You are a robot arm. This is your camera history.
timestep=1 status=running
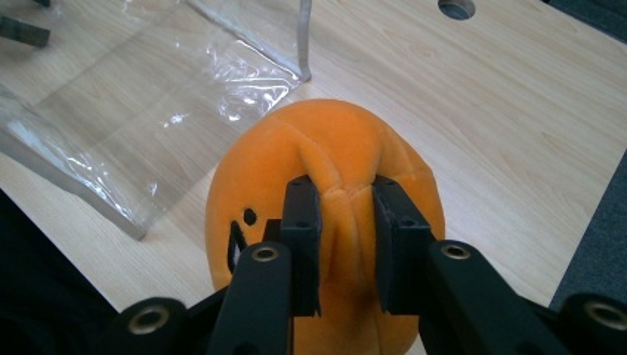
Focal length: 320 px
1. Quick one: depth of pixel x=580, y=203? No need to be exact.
13 inches
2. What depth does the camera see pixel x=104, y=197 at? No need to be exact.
12 inches
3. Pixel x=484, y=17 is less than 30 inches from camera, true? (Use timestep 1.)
Yes
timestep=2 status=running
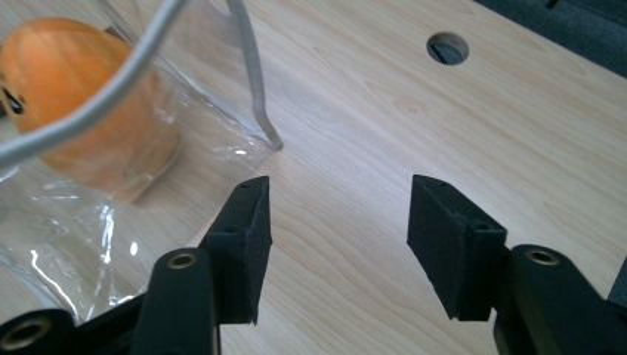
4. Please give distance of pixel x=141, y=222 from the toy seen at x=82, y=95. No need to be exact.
5 inches
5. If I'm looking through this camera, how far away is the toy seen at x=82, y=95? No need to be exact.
9 inches
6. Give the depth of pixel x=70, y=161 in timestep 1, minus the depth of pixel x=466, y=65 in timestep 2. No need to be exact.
-2 inches
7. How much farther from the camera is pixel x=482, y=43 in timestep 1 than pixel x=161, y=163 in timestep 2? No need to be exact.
3 inches
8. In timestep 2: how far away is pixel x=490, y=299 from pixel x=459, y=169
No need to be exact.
11 inches
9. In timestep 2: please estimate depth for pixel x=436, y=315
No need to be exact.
11 inches
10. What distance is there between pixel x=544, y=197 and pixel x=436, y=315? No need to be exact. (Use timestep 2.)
6 inches
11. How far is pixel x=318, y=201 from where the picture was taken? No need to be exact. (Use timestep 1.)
4 inches
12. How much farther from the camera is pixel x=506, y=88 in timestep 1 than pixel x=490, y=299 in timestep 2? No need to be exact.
12 inches
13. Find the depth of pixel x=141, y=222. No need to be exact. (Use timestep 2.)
12 inches
